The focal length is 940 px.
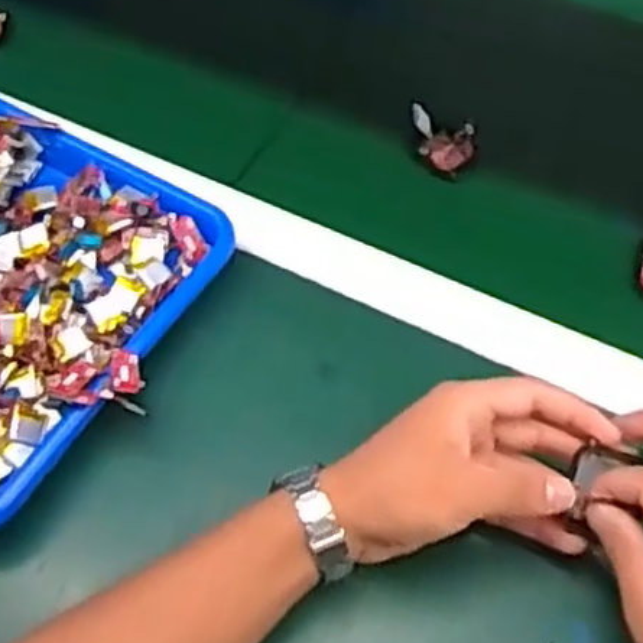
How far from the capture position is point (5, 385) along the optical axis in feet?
1.770

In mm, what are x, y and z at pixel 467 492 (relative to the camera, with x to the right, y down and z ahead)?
(66, 76, 451)

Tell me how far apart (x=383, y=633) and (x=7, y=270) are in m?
0.306

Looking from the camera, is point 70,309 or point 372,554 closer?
point 372,554

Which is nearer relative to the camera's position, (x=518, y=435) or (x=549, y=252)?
(x=518, y=435)

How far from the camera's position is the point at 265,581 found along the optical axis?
1.497 ft

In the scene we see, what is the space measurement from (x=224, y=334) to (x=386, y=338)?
0.105 metres

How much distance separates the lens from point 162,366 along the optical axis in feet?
1.858

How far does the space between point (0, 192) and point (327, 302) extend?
228 mm

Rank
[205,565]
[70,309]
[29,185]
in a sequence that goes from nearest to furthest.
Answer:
[205,565], [70,309], [29,185]

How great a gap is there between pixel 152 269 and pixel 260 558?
0.650 feet

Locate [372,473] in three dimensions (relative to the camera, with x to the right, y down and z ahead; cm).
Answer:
(2.2, 6.8, 45.1)

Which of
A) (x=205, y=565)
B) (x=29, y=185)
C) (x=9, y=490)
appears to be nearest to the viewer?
(x=205, y=565)

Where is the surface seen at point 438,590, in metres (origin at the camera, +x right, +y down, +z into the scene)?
(0.057, 0.131, 0.494)

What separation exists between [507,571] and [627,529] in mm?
72

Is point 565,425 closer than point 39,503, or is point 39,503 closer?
point 565,425

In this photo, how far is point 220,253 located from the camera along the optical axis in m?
0.578

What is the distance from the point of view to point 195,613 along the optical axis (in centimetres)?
45.1

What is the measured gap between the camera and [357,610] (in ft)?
1.611

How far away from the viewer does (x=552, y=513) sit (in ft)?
1.545

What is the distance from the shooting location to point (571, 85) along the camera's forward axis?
0.813 metres

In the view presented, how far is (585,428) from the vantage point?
0.467 meters

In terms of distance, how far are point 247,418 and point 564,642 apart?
220mm
